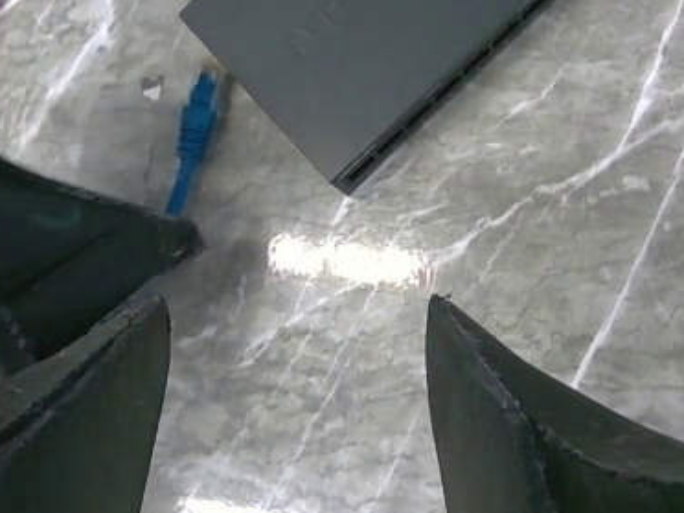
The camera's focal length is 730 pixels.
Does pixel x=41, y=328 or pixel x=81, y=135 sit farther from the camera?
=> pixel x=81, y=135
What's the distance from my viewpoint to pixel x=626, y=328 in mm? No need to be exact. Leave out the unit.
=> 257
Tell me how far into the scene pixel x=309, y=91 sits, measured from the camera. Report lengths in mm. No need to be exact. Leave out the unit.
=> 270
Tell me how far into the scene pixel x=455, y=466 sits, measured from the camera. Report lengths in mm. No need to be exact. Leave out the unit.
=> 115
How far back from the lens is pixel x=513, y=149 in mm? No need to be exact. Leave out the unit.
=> 274
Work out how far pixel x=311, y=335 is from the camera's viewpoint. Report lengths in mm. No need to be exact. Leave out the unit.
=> 286
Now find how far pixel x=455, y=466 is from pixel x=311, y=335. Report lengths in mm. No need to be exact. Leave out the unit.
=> 173
